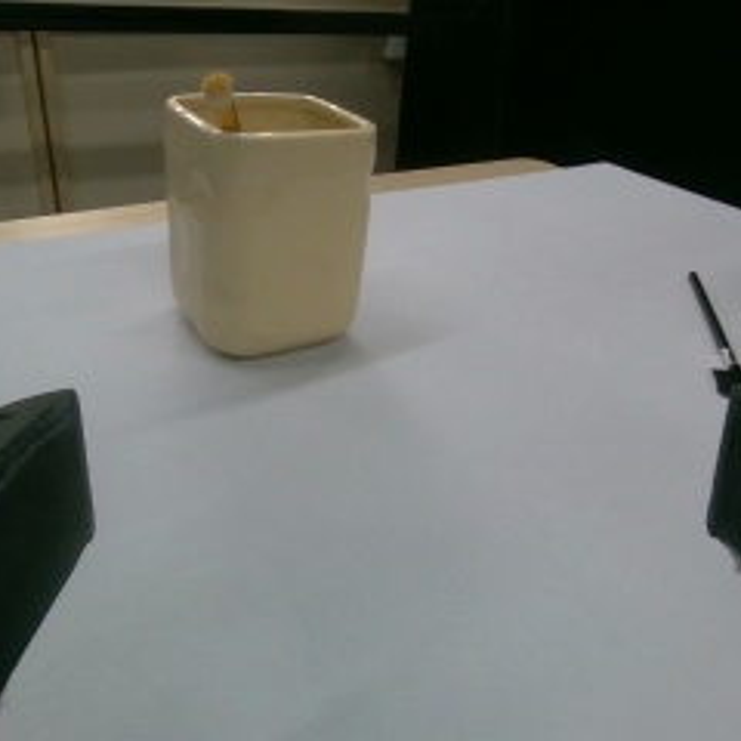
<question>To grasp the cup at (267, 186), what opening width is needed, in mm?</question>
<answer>Approximately 94 millimetres.</answer>
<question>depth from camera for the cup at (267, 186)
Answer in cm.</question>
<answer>That's 28.1 centimetres.</answer>
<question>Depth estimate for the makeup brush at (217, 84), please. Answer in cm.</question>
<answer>Close to 25.2 centimetres.</answer>
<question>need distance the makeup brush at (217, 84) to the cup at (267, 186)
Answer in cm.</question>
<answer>About 4.5 centimetres apart.</answer>
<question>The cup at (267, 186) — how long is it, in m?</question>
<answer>About 0.134 metres.</answer>
